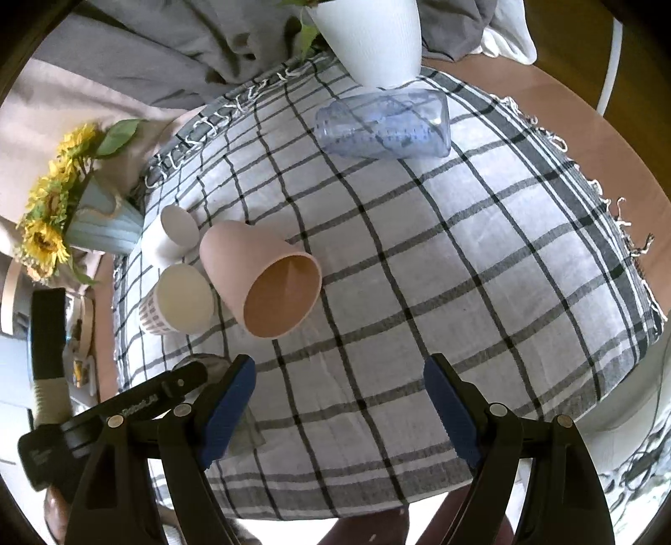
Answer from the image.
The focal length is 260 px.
what depth is point (229, 331) at
Report lengths in cm. Roughly is fine. Write numbers in words.
Twenty-four centimetres

Is point (469, 229) more remote from the camera than point (214, 332)?
Nope

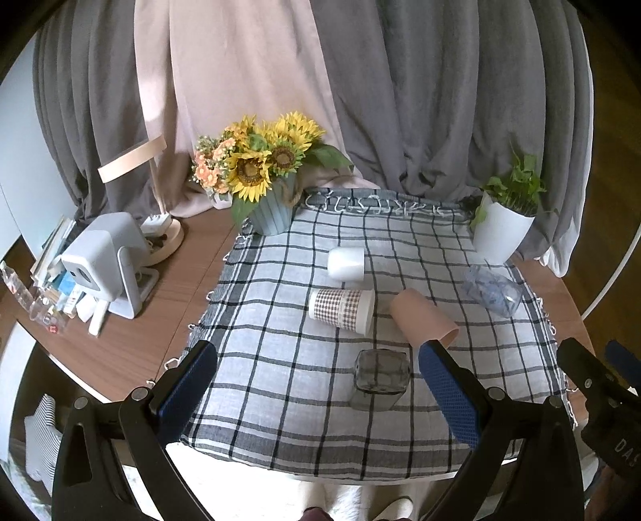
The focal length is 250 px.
what depth is point (121, 382) at
Report lengths in cm. Roughly is fine. Write numbers in words.
Thirty-one centimetres

Is point (392, 80) more remote from the camera than point (167, 108)?
Nope

